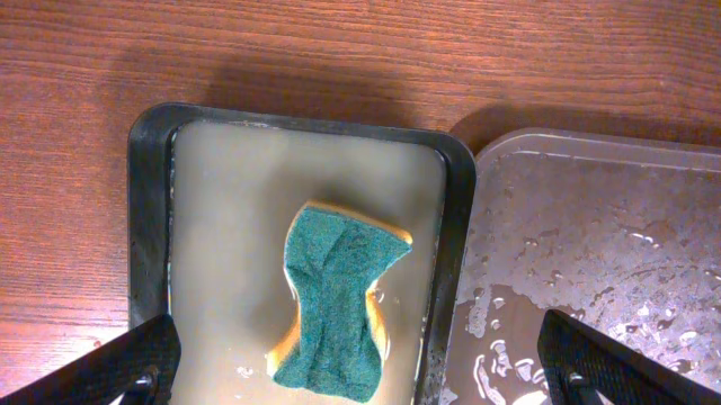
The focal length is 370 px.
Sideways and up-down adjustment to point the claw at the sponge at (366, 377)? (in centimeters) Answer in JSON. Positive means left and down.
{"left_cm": -0.4, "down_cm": 12.4}
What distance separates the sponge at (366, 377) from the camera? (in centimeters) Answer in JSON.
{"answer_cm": 22.5}
